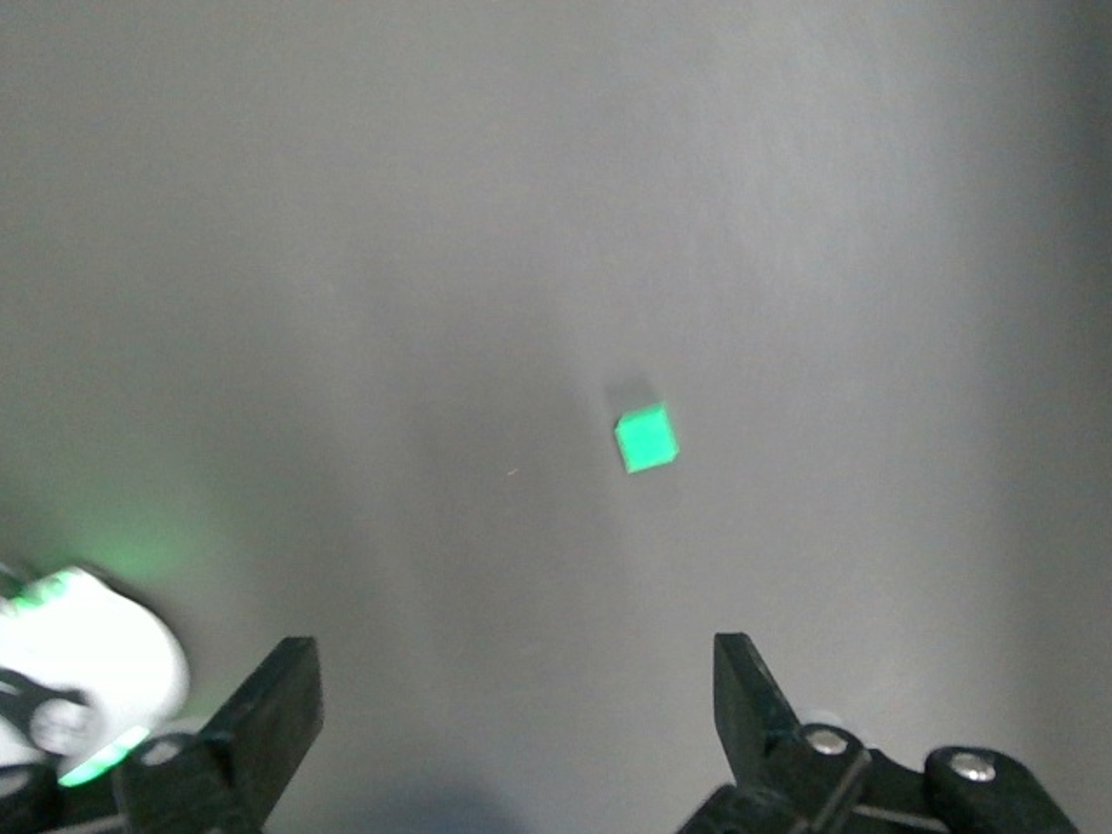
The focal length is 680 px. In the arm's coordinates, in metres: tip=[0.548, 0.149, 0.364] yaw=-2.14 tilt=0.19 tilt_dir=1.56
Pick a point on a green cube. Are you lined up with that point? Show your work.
Green cube: at (647, 438)
Going straight down, the gripper lands at: (622, 420)
Error right in the picture ≈ 0.019 m
Error up in the picture ≈ -0.011 m
Picture right, in the arm's axes = (cos(yaw), sin(yaw)) = (cos(-2.14), sin(-2.14)) = (-0.539, -0.842)
Picture up, in the arm's axes = (-sin(yaw), cos(yaw)) = (0.842, -0.539)
Move = error right × picture right + error up × picture up = 0.019 × (-0.539, -0.842) + (-0.011) × (0.842, -0.539) = (-0.020, -0.010) m
New position = tip + move = (0.548, 0.149) + (-0.020, -0.010) = (0.528, 0.139) m
Length of the move = √((-0.020)² + (-0.010)²) = 0.022 m
Lined up (within 0.02 m)? 0.022 ≥ 0.02, so no
